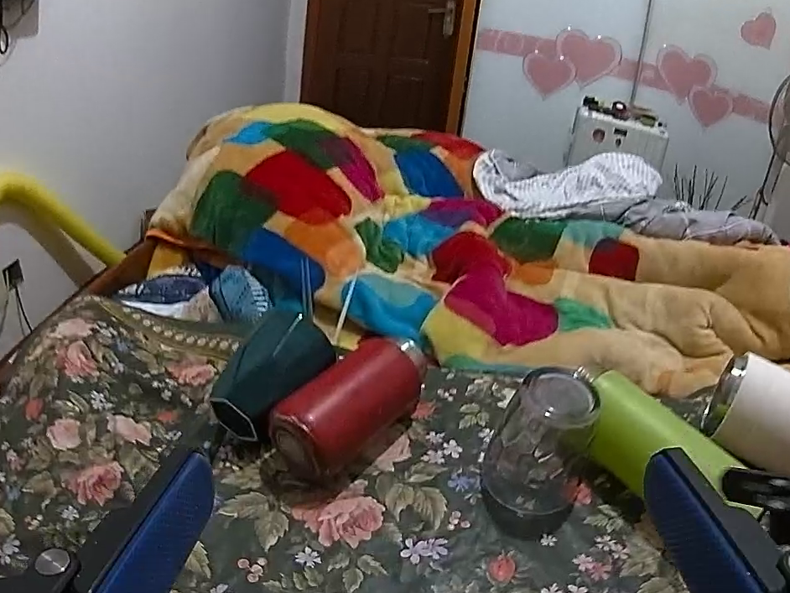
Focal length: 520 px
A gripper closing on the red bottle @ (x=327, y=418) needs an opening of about 55 millimeters.
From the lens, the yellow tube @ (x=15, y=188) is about 923 millimeters away.
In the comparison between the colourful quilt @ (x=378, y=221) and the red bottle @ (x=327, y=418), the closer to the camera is the red bottle.
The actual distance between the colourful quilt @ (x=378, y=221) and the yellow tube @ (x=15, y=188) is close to 925 millimeters.
